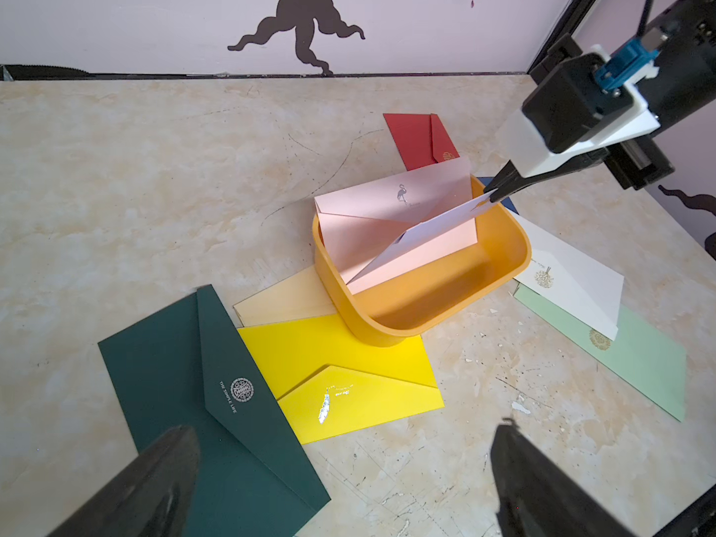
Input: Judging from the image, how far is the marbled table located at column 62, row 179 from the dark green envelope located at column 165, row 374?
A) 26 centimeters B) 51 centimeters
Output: A)
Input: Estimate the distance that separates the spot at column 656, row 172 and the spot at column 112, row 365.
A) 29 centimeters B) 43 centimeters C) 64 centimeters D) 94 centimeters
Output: B)
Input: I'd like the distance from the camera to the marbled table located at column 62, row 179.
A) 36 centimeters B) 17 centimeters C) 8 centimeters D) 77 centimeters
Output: A)
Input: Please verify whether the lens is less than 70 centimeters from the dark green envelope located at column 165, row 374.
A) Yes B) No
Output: A)
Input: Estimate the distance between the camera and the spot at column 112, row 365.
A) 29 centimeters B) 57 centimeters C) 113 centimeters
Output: A)
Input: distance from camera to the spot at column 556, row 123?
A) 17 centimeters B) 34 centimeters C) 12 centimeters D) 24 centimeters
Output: A)
